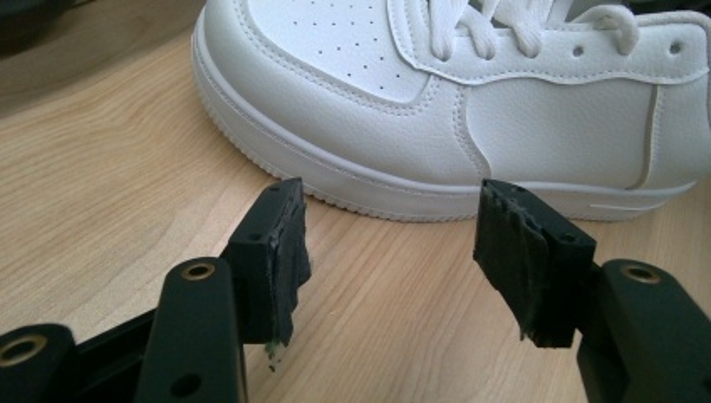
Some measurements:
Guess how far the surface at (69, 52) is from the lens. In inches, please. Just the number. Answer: 6.5
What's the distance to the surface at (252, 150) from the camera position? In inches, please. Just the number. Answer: 6.1
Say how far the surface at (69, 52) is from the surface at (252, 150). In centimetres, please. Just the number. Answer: 9.8
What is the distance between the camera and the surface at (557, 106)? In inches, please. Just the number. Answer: 5.6
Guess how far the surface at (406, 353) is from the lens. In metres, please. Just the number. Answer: 0.148
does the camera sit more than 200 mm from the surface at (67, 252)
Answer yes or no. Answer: No
